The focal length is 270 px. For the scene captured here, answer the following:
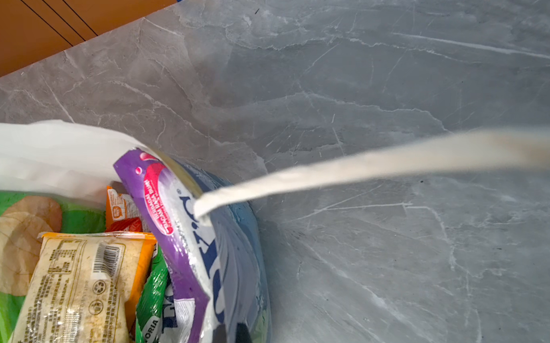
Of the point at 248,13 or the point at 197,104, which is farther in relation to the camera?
the point at 248,13

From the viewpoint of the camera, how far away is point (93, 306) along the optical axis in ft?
0.477

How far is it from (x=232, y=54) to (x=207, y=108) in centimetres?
9.2

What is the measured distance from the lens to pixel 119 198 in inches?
9.23

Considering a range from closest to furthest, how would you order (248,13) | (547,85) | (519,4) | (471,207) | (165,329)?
1. (165,329)
2. (471,207)
3. (547,85)
4. (519,4)
5. (248,13)

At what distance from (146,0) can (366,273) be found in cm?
57.7

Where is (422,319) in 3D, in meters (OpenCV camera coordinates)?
(0.137, 0.134, 0.279)

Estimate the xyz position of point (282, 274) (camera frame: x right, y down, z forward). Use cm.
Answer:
(0.6, 11.2, 31.3)

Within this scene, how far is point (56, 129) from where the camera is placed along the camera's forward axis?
135 mm

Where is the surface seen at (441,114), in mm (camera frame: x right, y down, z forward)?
(180, -58, 337)

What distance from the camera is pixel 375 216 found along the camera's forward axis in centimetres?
31.6

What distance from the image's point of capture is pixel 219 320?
102 millimetres

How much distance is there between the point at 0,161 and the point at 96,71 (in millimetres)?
420

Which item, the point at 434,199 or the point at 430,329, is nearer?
the point at 430,329

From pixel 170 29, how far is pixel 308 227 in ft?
1.360

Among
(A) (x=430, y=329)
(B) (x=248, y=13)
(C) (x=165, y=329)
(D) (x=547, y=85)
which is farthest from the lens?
(B) (x=248, y=13)

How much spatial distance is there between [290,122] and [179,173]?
0.256 m

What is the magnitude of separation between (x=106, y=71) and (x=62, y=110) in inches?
4.63

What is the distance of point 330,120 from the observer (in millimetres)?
361

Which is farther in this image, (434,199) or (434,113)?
(434,113)

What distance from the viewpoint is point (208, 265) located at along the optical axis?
0.362 feet

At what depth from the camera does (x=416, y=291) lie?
0.943ft

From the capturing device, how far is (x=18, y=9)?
469 millimetres
